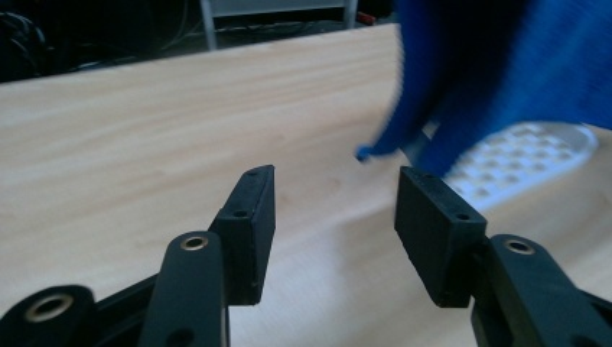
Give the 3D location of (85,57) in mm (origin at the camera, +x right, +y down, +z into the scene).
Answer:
(-1104, -584, 1556)

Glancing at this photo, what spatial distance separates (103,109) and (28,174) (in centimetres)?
8.4

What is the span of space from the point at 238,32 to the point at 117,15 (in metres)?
0.71

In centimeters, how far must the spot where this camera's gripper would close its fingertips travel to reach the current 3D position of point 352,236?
10.0

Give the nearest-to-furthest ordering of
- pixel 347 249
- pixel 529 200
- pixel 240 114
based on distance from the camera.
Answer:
pixel 347 249 → pixel 529 200 → pixel 240 114

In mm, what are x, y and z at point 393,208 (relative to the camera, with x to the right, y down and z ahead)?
(62, 25, 222)

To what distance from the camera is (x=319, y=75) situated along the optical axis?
1.130 ft

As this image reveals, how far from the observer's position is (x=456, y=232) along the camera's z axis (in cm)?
7.1

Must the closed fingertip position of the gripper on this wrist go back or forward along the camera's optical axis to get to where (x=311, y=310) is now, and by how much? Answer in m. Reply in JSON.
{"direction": "forward", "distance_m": 0.057}

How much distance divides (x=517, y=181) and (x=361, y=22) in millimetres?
2102

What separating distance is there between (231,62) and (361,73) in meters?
0.15

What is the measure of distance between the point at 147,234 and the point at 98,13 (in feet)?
5.10

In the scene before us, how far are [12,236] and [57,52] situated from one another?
62.29 inches

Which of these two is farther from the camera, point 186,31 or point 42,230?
point 186,31

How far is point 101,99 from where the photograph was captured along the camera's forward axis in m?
0.29

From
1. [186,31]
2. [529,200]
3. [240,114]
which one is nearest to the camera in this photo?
[529,200]

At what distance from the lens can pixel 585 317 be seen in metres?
0.05

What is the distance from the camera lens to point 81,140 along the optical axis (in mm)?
254

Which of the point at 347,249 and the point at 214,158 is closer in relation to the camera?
the point at 347,249

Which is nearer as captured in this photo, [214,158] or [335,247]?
[335,247]

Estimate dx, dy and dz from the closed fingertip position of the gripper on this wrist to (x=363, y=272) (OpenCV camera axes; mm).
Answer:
(24, 52, 74)

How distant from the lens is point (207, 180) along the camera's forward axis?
23.2 centimetres

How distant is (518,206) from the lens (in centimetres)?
22.6

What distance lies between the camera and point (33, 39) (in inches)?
48.67

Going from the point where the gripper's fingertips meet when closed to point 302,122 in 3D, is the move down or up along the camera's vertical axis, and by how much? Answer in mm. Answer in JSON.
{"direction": "up", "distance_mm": 54}

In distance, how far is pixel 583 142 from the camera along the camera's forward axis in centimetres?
24.9

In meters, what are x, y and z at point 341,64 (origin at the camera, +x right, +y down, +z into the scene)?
(0.041, -0.127, 0.364)
